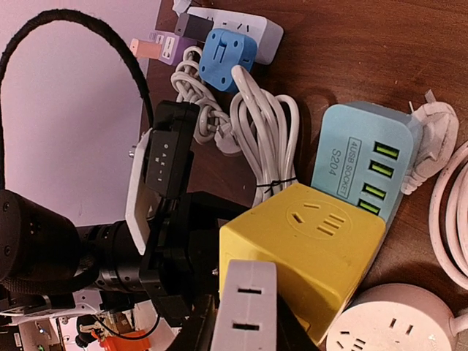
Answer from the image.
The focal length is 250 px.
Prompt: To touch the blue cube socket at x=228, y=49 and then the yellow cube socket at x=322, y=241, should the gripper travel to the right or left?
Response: Right

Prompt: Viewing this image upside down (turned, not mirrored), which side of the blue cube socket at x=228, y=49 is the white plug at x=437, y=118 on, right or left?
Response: Left

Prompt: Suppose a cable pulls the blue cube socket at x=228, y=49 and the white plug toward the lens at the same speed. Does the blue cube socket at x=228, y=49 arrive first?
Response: No

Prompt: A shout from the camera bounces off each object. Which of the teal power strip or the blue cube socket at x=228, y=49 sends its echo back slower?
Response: The blue cube socket

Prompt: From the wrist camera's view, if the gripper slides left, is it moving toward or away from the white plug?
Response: Away from

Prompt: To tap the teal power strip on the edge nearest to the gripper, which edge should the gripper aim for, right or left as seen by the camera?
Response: Left

